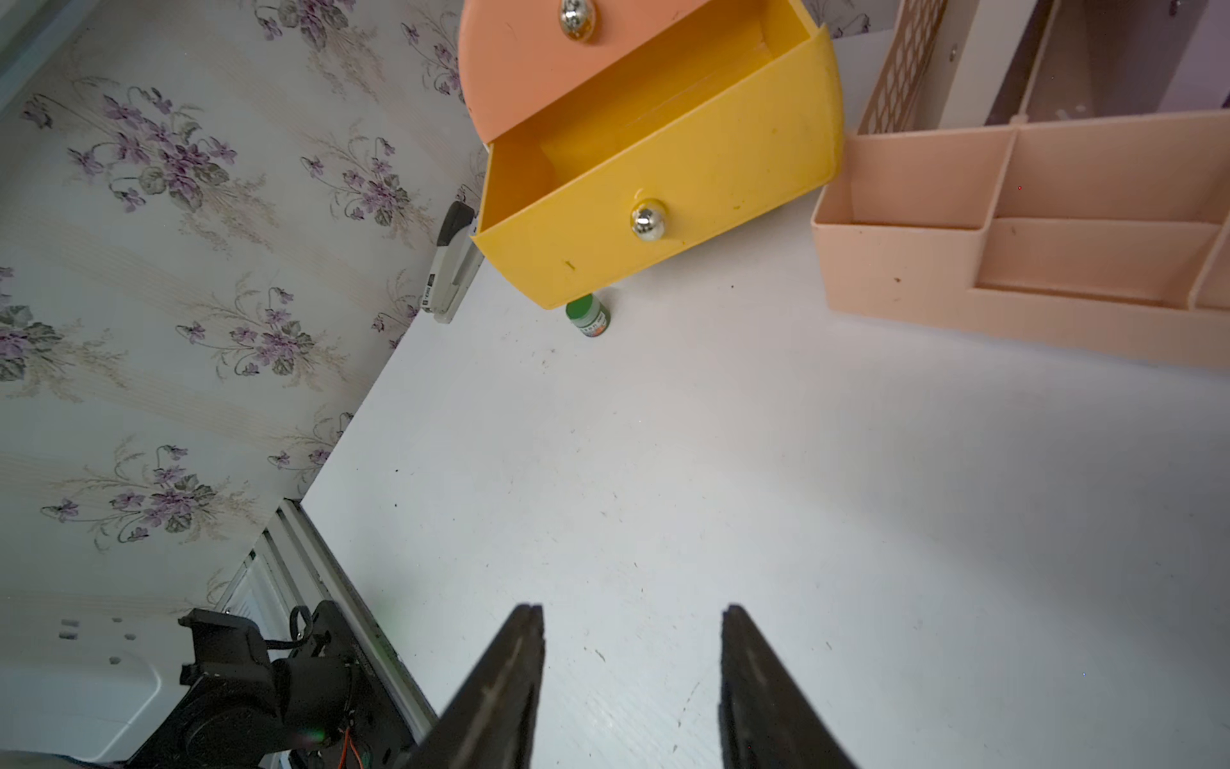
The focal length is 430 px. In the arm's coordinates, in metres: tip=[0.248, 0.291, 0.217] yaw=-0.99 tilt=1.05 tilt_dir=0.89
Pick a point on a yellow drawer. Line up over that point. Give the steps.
Yellow drawer: pixel (706, 124)
Going straight down, the gripper lands at: (790, 637)
Gap right in the picture ≈ 0.025 m, after correcting for the viewing angle (in raw pixels, the point is left of the landing spot)
Gap up in the picture ≈ 0.224 m
Picture right, in the arm's axes = (cos(yaw), sin(yaw)) = (cos(-0.99), sin(-0.99)) = (0.549, -0.836)
Picture up, in the arm's axes = (-sin(yaw), cos(yaw)) = (0.836, 0.549)
Move = gap right × picture right + gap up × picture up = 0.025 × (0.549, -0.836) + 0.224 × (0.836, 0.549) = (0.201, 0.102) m
Target = tip + move = (0.248, 0.291) + (0.201, 0.102) = (0.449, 0.393) m
Distance to move = √(0.201² + 0.102²) = 0.225 m
Already lined up (within 0.02 m)? 0.225 ≥ 0.02, so no
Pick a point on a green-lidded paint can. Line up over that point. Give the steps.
Green-lidded paint can: pixel (587, 313)
Going straight down, the gripper lands at: (790, 637)
Gap right in the picture ≈ -0.134 m
Gap up in the picture ≈ 0.252 m
Picture right, in the arm's axes = (cos(yaw), sin(yaw)) = (cos(-0.99), sin(-0.99)) = (0.549, -0.836)
Picture up, in the arm's axes = (-sin(yaw), cos(yaw)) = (0.836, 0.549)
Move = gap right × picture right + gap up × picture up = -0.134 × (0.549, -0.836) + 0.252 × (0.836, 0.549) = (0.137, 0.250) m
Target = tip + move = (0.248, 0.291) + (0.137, 0.250) = (0.385, 0.541) m
Distance to move = √(0.137² + 0.250²) = 0.285 m
Already lined up (within 0.02 m)? 0.285 ≥ 0.02, so no
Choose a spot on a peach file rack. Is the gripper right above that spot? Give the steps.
Peach file rack: pixel (1052, 233)
Going straight down, the gripper lands at: (790, 637)
Gap right in the picture ≈ 0.172 m
Gap up in the picture ≈ 0.171 m
Picture right, in the arm's axes = (cos(yaw), sin(yaw)) = (cos(-0.99), sin(-0.99)) = (0.549, -0.836)
Picture up, in the arm's axes = (-sin(yaw), cos(yaw)) = (0.836, 0.549)
Move = gap right × picture right + gap up × picture up = 0.172 × (0.549, -0.836) + 0.171 × (0.836, 0.549) = (0.237, -0.050) m
Target = tip + move = (0.248, 0.291) + (0.237, -0.050) = (0.485, 0.241) m
Distance to move = √(0.237² + (-0.050)²) = 0.242 m
Lined up (within 0.02 m)? 0.242 ≥ 0.02, so no
